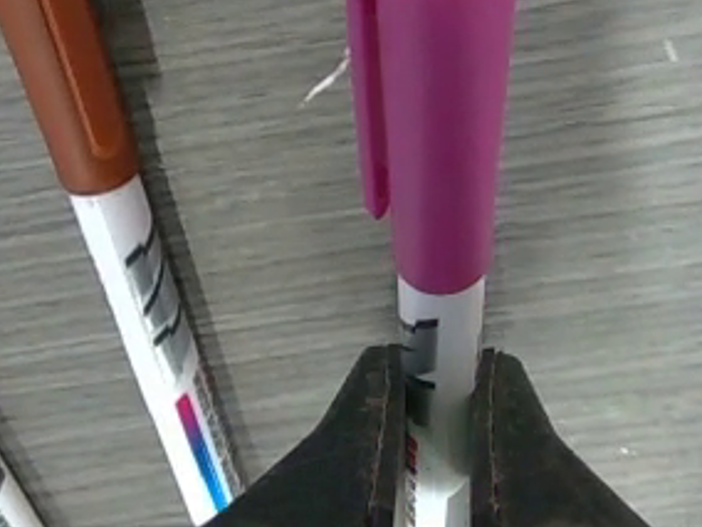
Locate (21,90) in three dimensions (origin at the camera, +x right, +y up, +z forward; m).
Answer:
(-0.046, 0.024, 0.141)

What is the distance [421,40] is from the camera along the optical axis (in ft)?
0.27

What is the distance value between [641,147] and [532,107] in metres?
0.02

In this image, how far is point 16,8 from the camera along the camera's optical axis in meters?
0.12

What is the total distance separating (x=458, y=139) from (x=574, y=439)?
0.09 m

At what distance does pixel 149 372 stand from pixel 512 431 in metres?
0.07

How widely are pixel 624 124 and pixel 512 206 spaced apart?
20mm

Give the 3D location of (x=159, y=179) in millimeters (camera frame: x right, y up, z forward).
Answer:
(-28, 12, 147)

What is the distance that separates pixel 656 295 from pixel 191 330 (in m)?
0.07

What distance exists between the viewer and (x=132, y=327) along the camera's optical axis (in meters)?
0.15

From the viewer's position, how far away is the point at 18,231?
0.15 m

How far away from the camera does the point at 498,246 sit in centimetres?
14.7

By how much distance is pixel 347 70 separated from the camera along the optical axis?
0.13m

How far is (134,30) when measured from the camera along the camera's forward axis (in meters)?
0.13

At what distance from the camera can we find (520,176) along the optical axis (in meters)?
0.14

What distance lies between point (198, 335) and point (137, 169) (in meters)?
0.03

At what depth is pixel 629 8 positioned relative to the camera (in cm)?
12.5

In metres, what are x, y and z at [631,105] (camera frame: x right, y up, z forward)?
(0.039, 0.022, 0.132)
